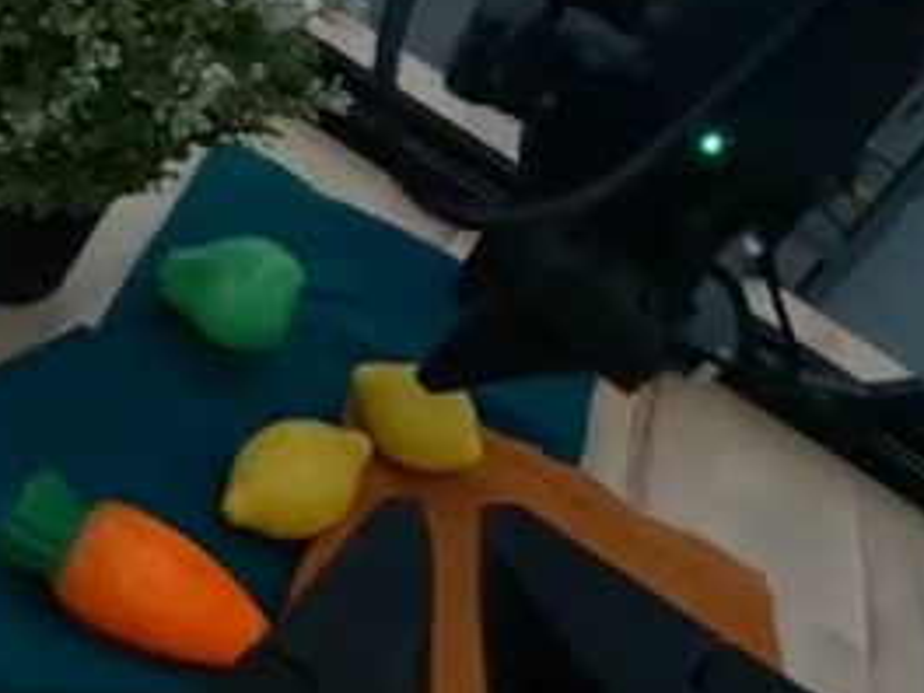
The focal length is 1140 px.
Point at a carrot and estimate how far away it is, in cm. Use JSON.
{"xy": [131, 572], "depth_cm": 34.3}
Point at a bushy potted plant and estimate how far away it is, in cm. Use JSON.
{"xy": [47, 1], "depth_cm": 33.6}
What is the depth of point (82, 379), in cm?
43.4
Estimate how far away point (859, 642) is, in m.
0.55
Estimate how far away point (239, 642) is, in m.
0.35
